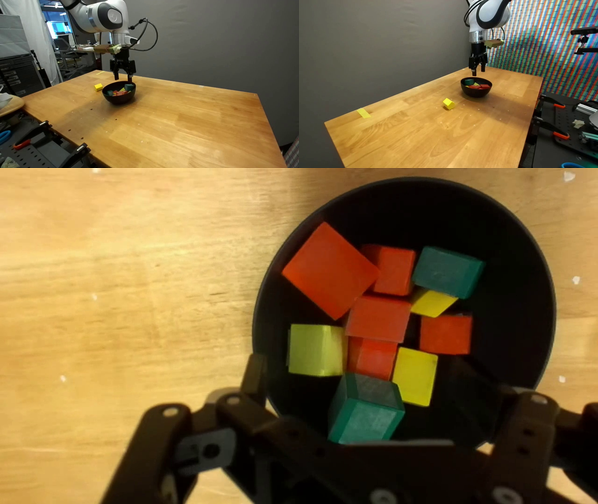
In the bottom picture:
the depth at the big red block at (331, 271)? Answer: About 20.6 cm from the camera.
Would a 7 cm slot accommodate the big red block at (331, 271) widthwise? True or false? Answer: True
